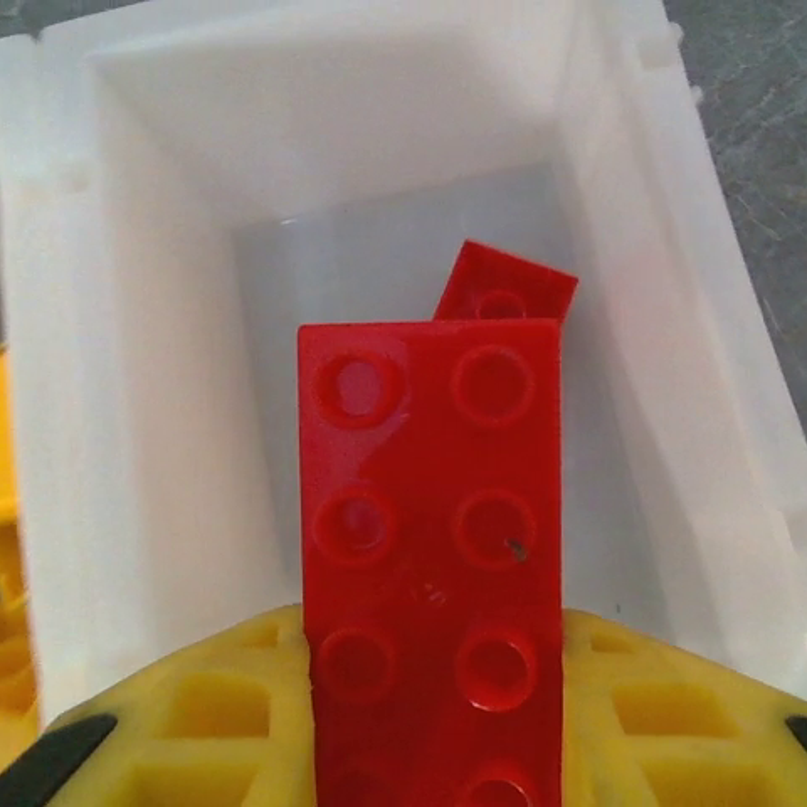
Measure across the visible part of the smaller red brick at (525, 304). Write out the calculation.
Actual span ~ 3.2 cm
Opposite edges: (450, 279), (566, 318)
Apparent span = sqrt((566 - 450)**2 + (318 - 279)**2) = 122 px
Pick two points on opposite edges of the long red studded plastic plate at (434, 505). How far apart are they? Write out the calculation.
Actual span ~ 3.0 cm
Opposite edges: (302, 565), (559, 563)
Apparent span = sqrt((559 - 302)**2 + (565 - 563)**2) = 257 px
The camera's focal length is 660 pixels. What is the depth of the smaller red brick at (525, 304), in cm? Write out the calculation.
Distance = focal length * actual span / apparent span = 660 * 3.2 / 122 = 17.3 cm
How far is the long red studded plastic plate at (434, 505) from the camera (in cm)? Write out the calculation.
Distance = focal length * actual span / apparent span = 660 * 3.0 / 257 = 7.7 cm
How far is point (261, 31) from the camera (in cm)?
12.8
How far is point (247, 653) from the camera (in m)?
0.077
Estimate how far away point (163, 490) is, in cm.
11.9
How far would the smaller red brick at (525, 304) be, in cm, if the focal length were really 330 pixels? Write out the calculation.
Distance = focal length * actual span / apparent span = 330 * 3.2 / 122 = 8.7 cm
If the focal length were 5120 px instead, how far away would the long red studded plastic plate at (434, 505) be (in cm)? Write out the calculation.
Distance = focal length * actual span / apparent span = 5120 * 3.0 / 257 = 59.8 cm
